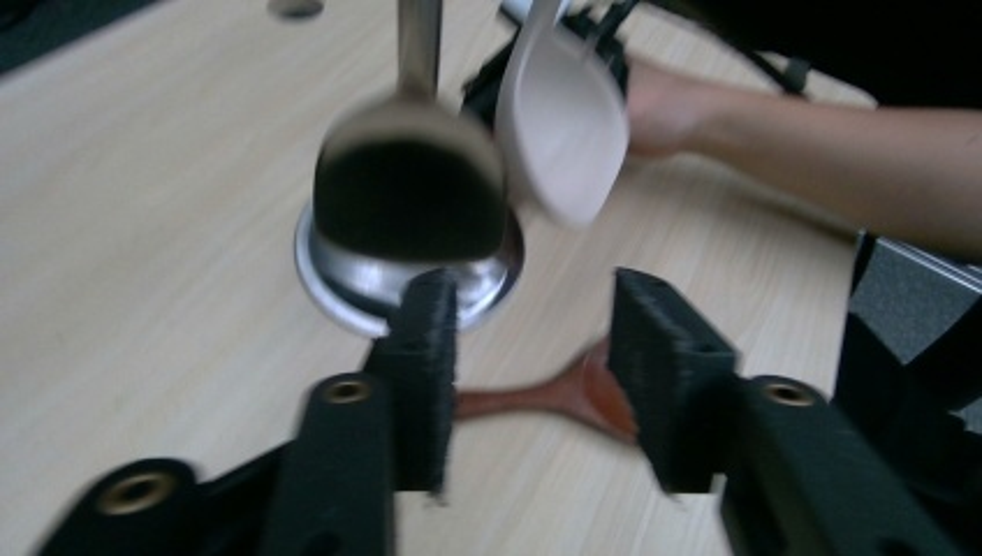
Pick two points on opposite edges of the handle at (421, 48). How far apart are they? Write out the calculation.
Physical size: about 1.6 cm
Endpoints: (399, 48), (438, 48)
Apparent size = 438 - 399 = 39 px
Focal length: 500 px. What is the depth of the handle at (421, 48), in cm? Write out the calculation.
Distance from the camera = focal length * physical size / apparent size = 500 * 1.6 / 39 = 20.5 cm
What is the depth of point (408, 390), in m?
0.076
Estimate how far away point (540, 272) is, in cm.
33.3
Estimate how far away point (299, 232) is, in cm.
31.9
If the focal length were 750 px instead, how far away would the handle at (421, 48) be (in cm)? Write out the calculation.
Distance from the camera = focal length * physical size / apparent size = 750 * 1.6 / 39 = 30.8 cm
